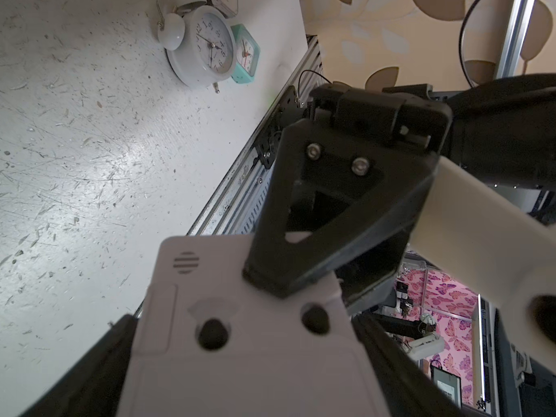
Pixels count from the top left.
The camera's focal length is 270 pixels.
Q: Based on the wrist camera image, which vertical direction must the end effector shift to point directly at the mint clock at (247, 49)?

up

how far ahead along the gripper direction is the mint clock at (247, 49)

39.5 cm

